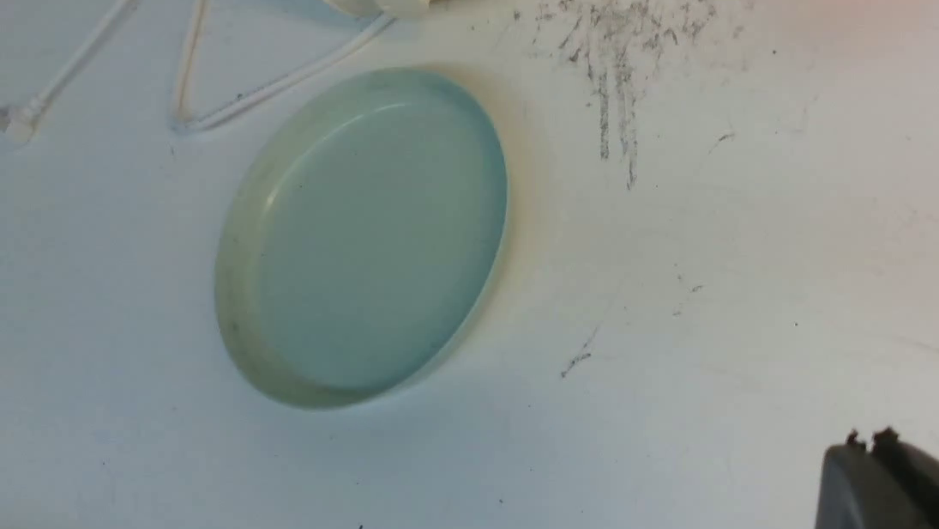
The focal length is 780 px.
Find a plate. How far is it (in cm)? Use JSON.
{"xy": [370, 240], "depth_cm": 40.9}
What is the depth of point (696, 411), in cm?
31.4
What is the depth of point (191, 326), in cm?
46.1
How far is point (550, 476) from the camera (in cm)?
33.4
